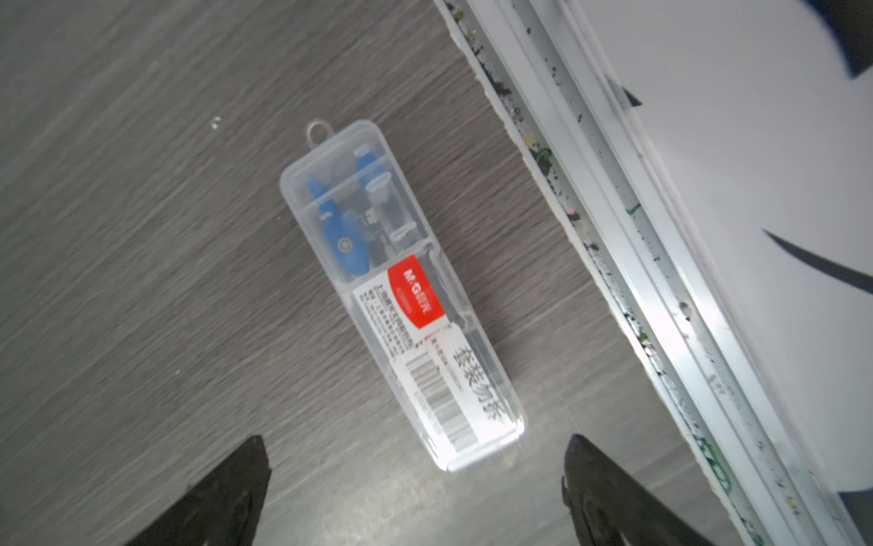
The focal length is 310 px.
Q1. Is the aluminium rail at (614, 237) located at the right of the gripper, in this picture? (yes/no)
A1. yes

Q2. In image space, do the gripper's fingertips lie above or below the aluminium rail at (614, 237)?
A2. below

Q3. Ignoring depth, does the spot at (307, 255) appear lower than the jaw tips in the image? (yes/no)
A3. no

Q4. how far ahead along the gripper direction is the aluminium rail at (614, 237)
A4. 2.4 in

